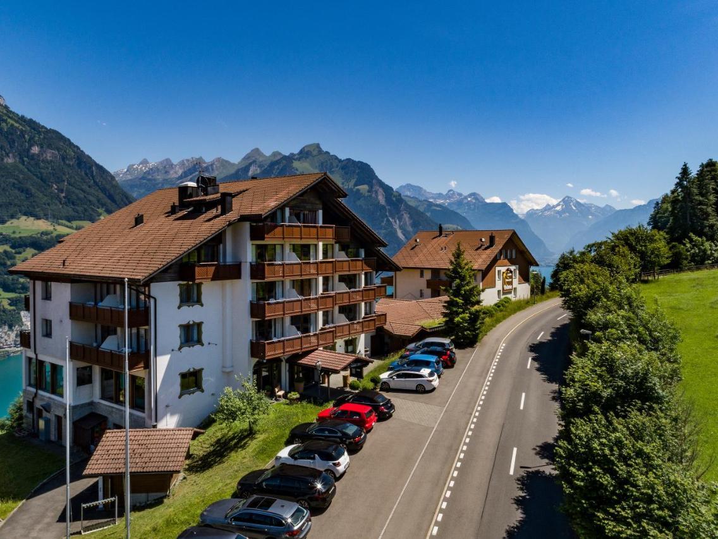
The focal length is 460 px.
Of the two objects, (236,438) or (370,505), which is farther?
(236,438)

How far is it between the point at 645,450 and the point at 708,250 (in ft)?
233

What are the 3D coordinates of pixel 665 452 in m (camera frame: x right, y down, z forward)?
(10.88, 6.49, 16.28)

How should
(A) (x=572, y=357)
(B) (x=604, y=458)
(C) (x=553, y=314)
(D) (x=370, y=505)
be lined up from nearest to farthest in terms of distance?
(B) (x=604, y=458) < (D) (x=370, y=505) < (A) (x=572, y=357) < (C) (x=553, y=314)

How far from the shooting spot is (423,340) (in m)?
48.3

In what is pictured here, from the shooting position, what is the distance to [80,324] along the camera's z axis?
34847 mm

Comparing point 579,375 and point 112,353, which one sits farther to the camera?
point 112,353

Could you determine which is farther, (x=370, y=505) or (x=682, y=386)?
(x=682, y=386)

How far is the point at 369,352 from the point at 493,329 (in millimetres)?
16964

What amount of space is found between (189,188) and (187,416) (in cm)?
1955

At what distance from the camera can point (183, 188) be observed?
4041cm

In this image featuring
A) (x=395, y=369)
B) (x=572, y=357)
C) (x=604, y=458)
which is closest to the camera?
(x=604, y=458)

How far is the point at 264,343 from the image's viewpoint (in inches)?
1364

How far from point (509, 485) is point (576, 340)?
2269 cm

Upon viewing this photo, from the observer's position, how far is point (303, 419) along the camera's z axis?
102 ft

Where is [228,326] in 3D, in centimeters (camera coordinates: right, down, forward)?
(-1022, 442, 3548)

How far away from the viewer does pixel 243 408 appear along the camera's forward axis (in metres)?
29.3

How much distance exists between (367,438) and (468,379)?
45.8ft

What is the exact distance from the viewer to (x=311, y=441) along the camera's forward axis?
25362 millimetres

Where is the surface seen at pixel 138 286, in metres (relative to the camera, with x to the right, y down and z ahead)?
(-14.51, 1.10, 29.80)

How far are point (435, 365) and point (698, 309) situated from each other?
25.5 meters

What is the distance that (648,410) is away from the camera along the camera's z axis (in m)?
19.5

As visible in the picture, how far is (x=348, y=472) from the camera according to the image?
24652 mm
